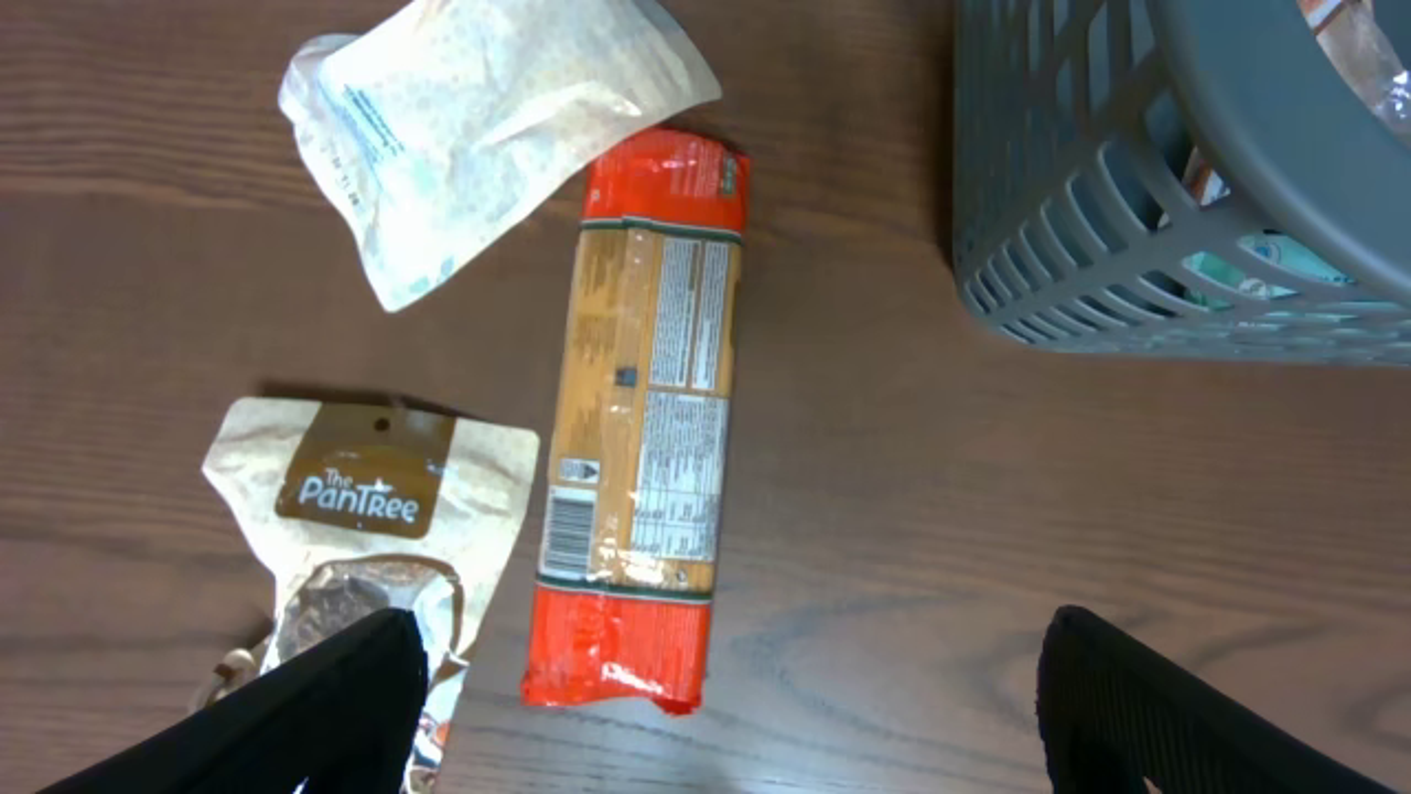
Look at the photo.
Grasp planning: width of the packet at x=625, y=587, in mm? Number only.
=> 82
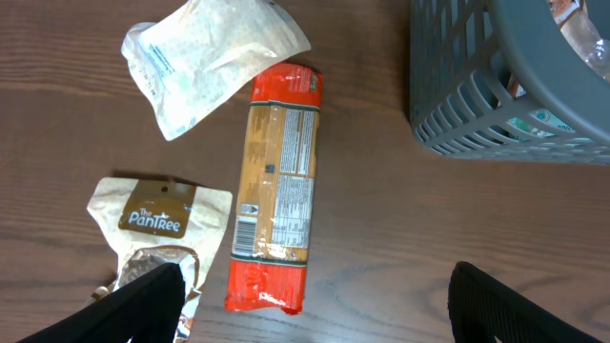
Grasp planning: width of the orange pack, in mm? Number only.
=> 83
